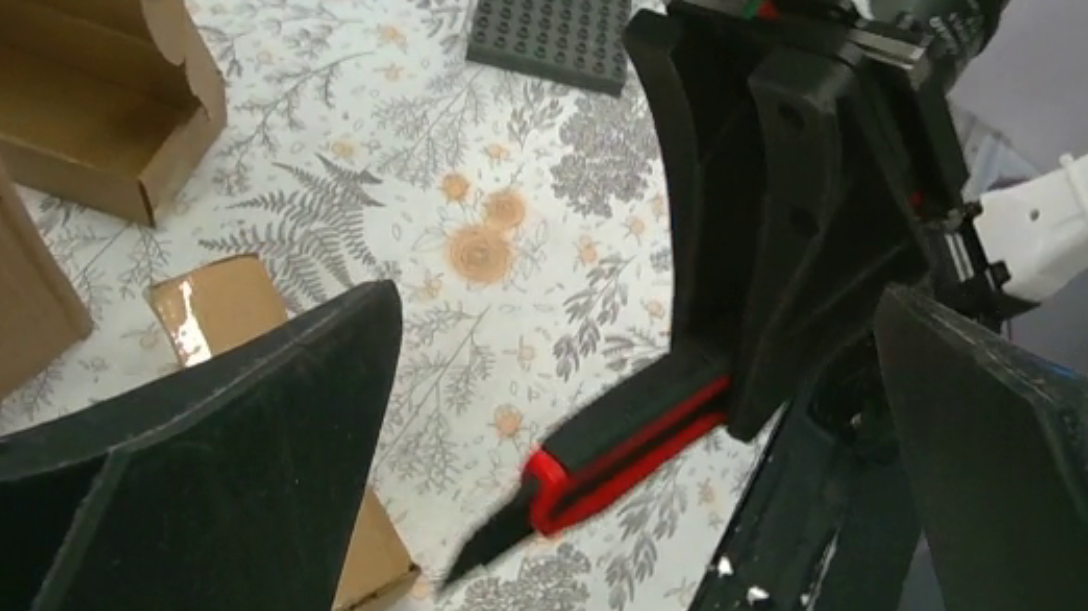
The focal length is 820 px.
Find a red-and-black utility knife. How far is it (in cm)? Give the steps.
Position in the image: (665, 405)
Edges: (456, 559), (720, 365)
Span in pixels = sqrt((720 - 456)**2 + (559 - 365)**2) = 328 px
True span ~ 8.7 cm
Depth = focal length * true span / span in pixels = 820 * 8.7 / 328 = 21.7 cm
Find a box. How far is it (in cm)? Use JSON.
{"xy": [109, 82], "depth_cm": 53.3}
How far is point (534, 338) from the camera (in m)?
0.543
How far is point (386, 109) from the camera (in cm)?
59.9
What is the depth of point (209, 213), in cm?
51.5
